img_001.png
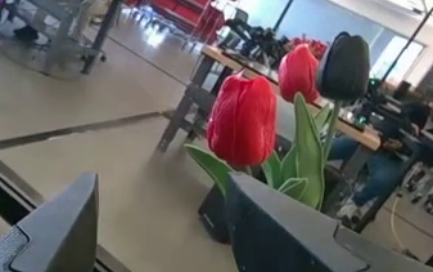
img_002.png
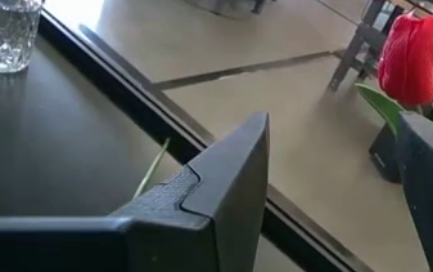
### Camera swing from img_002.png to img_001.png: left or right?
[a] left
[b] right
[b] right

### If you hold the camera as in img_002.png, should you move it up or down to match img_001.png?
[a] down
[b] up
[b] up

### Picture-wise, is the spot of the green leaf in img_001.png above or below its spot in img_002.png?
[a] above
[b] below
[b] below

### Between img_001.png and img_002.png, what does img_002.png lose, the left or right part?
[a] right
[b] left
[a] right

